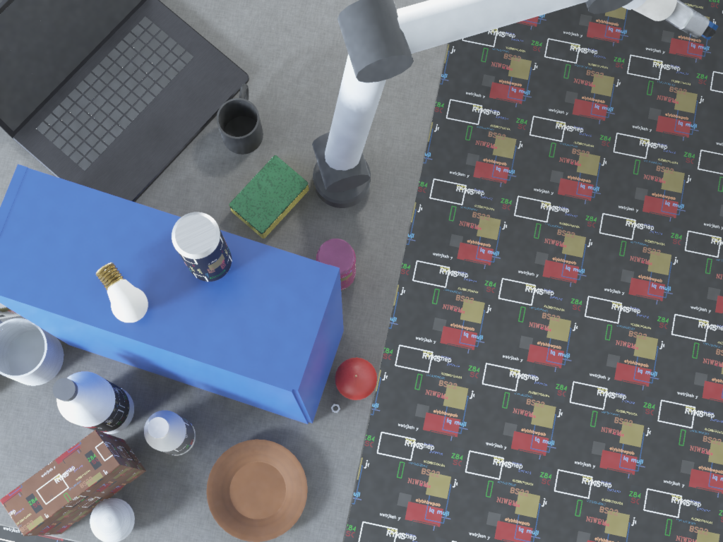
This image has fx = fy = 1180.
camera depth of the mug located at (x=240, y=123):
2.0m.
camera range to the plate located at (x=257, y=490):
1.8m.
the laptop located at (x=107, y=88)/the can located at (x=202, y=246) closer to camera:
The can.
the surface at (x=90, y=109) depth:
1.9m.
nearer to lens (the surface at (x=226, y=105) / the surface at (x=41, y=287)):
The surface at (x=41, y=287).
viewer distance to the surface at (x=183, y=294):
1.4m.
